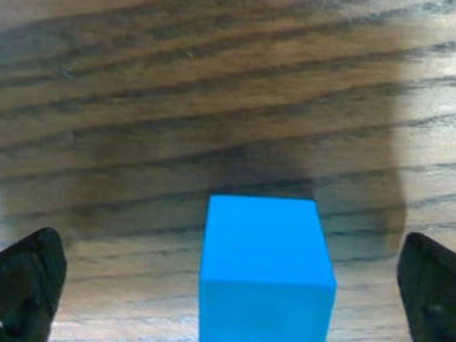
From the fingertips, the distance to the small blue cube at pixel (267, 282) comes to 0.028 meters.
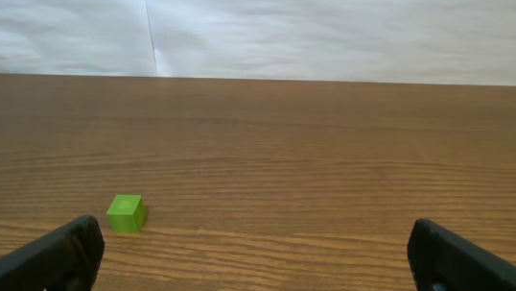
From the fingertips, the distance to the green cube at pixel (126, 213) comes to 0.233 meters.
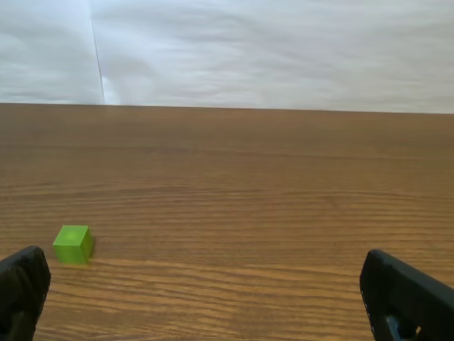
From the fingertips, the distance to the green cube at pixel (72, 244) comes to 0.233 meters.
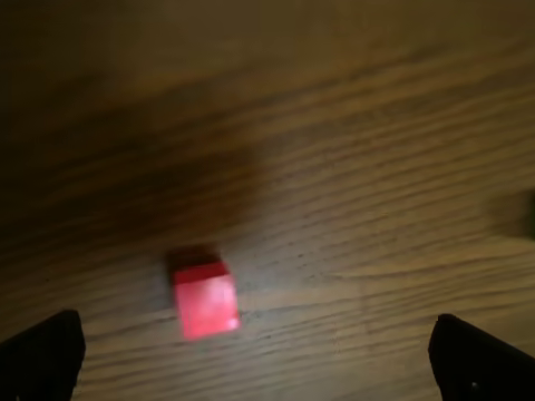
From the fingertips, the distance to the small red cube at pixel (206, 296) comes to 0.073 meters.
